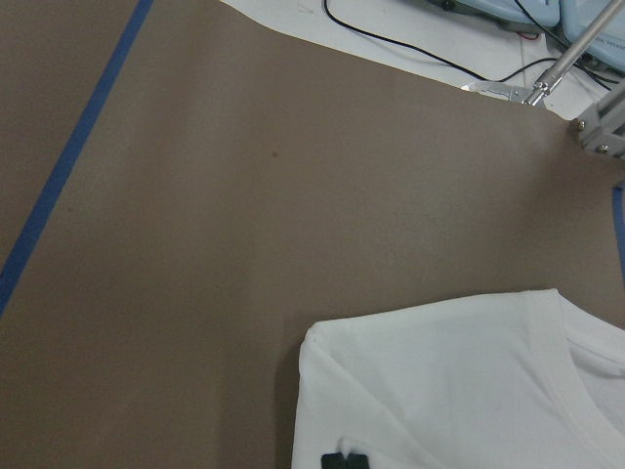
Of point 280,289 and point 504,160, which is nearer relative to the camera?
point 280,289

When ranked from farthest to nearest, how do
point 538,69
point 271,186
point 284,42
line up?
1. point 538,69
2. point 284,42
3. point 271,186

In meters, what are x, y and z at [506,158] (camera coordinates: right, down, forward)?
(0.154, -0.062, 0.362)

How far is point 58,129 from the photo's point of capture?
283mm

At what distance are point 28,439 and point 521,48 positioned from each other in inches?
26.29

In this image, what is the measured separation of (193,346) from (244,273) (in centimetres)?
5.1

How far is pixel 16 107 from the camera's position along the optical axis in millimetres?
283

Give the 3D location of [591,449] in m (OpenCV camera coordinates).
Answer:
(0.168, 0.129, 0.273)

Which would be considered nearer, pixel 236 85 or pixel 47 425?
pixel 47 425

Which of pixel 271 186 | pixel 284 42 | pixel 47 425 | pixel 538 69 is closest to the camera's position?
pixel 47 425

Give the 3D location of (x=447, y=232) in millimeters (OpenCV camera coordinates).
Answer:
(94, -4, 318)

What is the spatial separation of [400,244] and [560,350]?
0.124 metres

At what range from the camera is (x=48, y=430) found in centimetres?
21.5

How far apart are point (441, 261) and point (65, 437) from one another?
23.8 cm

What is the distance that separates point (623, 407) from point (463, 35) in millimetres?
477

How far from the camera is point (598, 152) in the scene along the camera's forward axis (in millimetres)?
382

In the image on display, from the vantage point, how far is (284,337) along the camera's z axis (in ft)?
0.855

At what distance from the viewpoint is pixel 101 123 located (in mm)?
291

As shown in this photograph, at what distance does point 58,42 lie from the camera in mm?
311

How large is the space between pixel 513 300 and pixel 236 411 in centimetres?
19.2

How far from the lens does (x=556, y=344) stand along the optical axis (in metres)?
0.298

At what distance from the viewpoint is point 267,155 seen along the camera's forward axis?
0.311 metres

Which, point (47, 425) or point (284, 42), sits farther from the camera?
point (284, 42)
